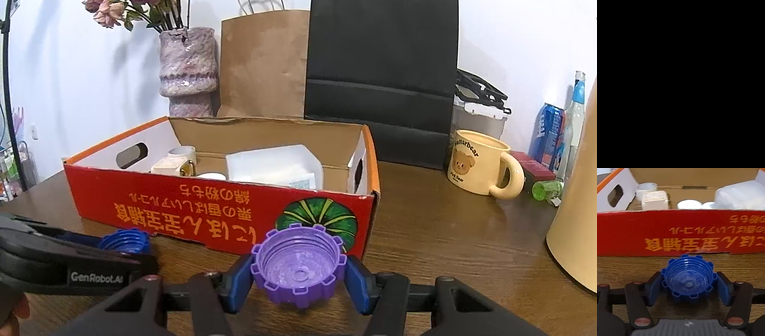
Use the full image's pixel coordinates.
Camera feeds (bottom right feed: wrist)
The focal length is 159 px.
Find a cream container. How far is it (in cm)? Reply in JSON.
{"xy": [655, 200], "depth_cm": 25.1}
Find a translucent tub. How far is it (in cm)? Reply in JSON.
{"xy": [746, 196], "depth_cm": 21.4}
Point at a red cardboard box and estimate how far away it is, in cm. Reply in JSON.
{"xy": [656, 233], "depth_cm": 17.0}
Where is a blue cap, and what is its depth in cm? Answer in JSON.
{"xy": [688, 279], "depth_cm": 15.0}
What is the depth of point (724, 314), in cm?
14.1
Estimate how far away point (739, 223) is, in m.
0.17
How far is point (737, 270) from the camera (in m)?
0.18
